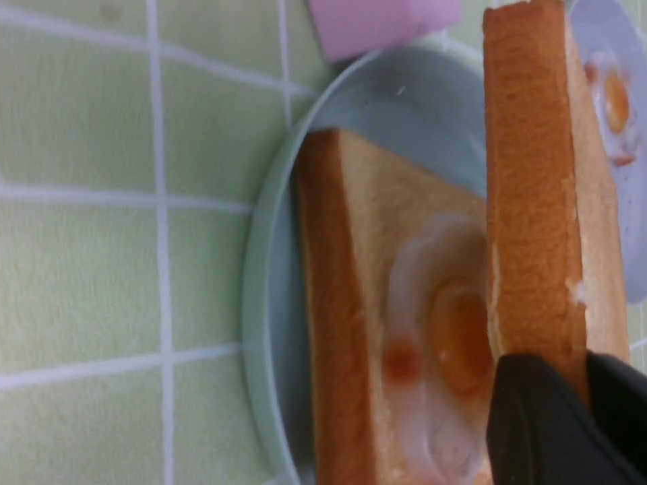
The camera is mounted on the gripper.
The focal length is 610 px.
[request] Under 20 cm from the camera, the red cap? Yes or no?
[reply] Can't see any red cap
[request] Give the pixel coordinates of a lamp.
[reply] Not in the image
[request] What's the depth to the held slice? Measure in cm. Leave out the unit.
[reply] 11.1
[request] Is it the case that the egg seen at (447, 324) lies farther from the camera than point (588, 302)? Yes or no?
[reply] Yes
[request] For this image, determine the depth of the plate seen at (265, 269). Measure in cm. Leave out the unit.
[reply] 16.2
